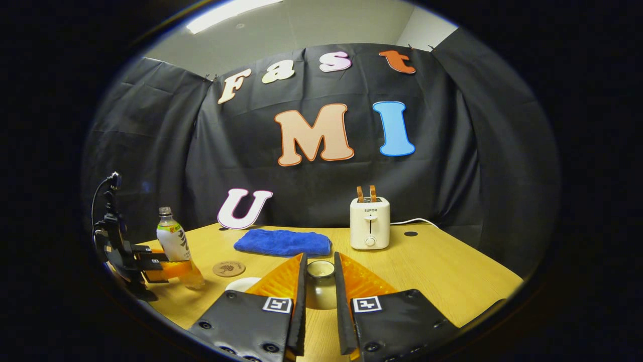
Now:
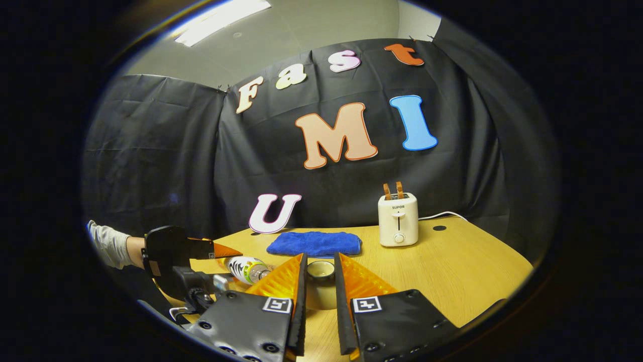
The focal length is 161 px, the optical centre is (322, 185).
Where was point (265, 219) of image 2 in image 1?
[234, 214]
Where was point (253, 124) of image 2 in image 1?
[232, 116]
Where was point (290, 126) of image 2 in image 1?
[269, 121]
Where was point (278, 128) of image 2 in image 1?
[256, 122]
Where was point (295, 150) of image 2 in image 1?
[270, 146]
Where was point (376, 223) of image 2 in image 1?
[346, 225]
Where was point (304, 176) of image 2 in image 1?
[277, 173]
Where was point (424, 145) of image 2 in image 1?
[401, 151]
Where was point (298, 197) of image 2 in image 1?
[269, 194]
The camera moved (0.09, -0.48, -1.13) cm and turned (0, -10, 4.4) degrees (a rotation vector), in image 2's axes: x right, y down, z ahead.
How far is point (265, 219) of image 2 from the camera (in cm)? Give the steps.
In image 1: (234, 214)
Lens distortion: too large to triangulate
Estimated depth ≈ 93.2 cm
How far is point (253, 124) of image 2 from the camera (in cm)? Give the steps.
In image 1: (232, 116)
Lens distortion: too large to triangulate
Estimated depth ≈ 100.4 cm
